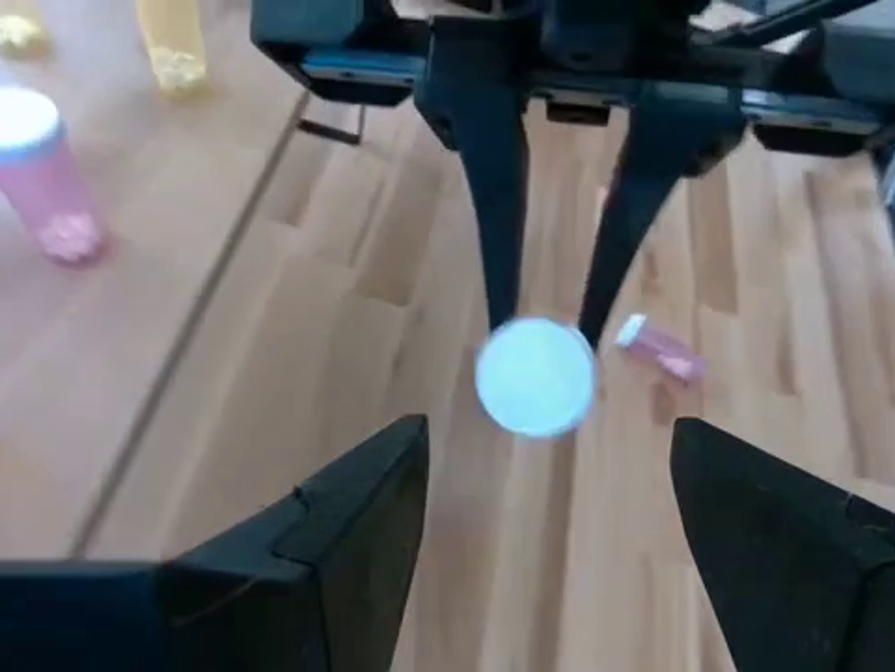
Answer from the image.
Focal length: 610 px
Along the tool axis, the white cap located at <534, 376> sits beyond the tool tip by 2.4 cm.
